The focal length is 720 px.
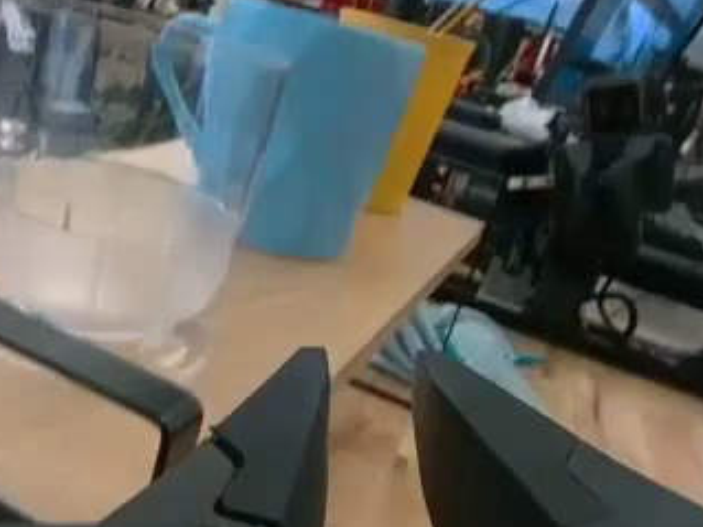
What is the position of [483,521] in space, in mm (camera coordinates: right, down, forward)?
(14, 27, 76)

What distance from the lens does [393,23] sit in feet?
1.406

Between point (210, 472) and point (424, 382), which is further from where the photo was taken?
point (424, 382)

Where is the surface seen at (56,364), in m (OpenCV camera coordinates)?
(-0.051, 0.017, 0.119)

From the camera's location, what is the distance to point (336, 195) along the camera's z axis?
0.309 meters

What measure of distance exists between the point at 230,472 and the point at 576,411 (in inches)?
27.09

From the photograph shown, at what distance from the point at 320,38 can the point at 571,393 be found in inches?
22.26

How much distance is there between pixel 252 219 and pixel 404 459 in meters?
0.161

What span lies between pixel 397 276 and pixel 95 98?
175 millimetres

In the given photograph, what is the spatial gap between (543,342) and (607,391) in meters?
0.088

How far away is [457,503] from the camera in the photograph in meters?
0.084

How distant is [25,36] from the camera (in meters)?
0.176

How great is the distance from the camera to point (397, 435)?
1.338ft

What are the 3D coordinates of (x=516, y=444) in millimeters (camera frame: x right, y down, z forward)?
(17, 19, 75)

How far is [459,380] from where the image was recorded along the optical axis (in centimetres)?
9.3

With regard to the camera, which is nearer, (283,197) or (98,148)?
(98,148)

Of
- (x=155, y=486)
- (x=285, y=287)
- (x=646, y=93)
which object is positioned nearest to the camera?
(x=155, y=486)

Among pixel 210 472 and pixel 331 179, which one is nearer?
pixel 210 472

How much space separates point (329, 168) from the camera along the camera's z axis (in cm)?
30.0

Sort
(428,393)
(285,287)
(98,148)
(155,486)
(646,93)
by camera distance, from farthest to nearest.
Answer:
(646,93)
(285,287)
(98,148)
(428,393)
(155,486)

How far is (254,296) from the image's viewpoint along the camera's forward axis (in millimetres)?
260

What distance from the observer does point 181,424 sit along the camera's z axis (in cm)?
11.5
